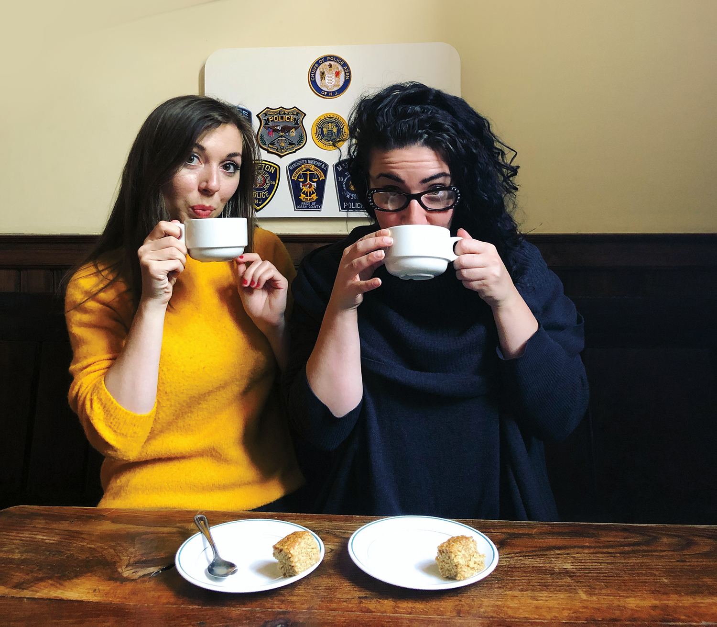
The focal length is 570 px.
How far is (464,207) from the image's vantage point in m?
1.13

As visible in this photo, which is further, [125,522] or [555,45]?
[555,45]

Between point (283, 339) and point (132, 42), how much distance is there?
1153 millimetres

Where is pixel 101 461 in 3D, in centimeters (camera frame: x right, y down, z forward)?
(-72, 42, 159)

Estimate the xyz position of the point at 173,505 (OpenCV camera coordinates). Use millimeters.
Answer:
(-361, 373, 1101)

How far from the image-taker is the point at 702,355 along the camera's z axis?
4.99 ft

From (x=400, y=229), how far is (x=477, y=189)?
313 millimetres

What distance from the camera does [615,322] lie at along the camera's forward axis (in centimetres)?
153

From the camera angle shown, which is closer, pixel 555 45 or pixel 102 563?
pixel 102 563

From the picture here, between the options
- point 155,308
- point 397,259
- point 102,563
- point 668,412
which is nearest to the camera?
point 102,563

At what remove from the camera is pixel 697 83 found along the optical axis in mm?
1556

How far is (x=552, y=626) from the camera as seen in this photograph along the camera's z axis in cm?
57

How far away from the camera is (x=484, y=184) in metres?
1.10

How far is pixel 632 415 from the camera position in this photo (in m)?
1.54

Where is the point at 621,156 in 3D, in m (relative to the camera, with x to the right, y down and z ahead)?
(0.74, -0.44, 1.60)

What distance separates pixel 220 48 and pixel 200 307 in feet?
3.04

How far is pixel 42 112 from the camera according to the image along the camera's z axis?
174 centimetres

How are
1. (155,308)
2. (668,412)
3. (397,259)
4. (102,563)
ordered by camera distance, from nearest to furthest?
(102,563)
(397,259)
(155,308)
(668,412)

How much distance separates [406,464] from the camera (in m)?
1.10

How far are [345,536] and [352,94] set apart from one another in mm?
1301

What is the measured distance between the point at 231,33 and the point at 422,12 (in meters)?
0.57

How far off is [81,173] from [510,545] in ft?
5.37

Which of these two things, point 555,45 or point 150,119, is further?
point 555,45
